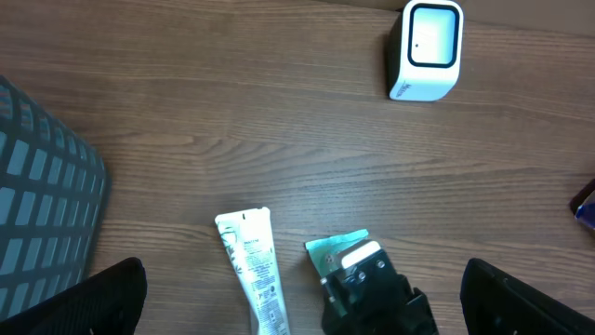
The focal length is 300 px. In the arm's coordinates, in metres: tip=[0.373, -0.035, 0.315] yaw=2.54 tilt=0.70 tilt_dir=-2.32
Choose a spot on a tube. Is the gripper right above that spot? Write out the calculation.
Tube: pixel (243, 226)
Going straight down, the gripper lands at: (268, 249)
Error right in the picture ≈ -0.034 m
Error up in the picture ≈ 0.028 m
Picture right, in the arm's axes = (cos(yaw), sin(yaw)) = (cos(2.54), sin(2.54)) = (-0.824, 0.566)
Picture up, in the arm's axes = (-sin(yaw), cos(yaw)) = (-0.566, -0.824)
Move = error right · picture right + error up · picture up = -0.034 · (-0.824, 0.566) + 0.028 · (-0.566, -0.824) = (0.012, -0.042) m
Goal = tip + move = (0.373, -0.035) + (0.012, -0.042) = (0.385, -0.077) m
Distance to move = √(0.012² + (-0.042)²) = 0.044 m
Lined up (within 0.02 m)? 0.044 ≥ 0.02, so no
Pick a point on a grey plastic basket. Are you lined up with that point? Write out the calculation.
Grey plastic basket: pixel (54, 178)
Going straight down, the gripper lands at: (268, 249)
Error right in the picture ≈ -0.196 m
Error up in the picture ≈ 0.062 m
Picture right, in the arm's axes = (cos(yaw), sin(yaw)) = (cos(2.54), sin(2.54)) = (-0.824, 0.566)
Picture up, in the arm's axes = (-sin(yaw), cos(yaw)) = (-0.566, -0.824)
Move = error right · picture right + error up · picture up = -0.196 · (-0.824, 0.566) + 0.062 · (-0.566, -0.824) = (0.126, -0.162) m
Goal = tip + move = (0.373, -0.035) + (0.126, -0.162) = (0.499, -0.197) m
Distance to move = √(0.126² + (-0.162)²) = 0.205 m
Lined up (within 0.02 m)? 0.205 ≥ 0.02, so no
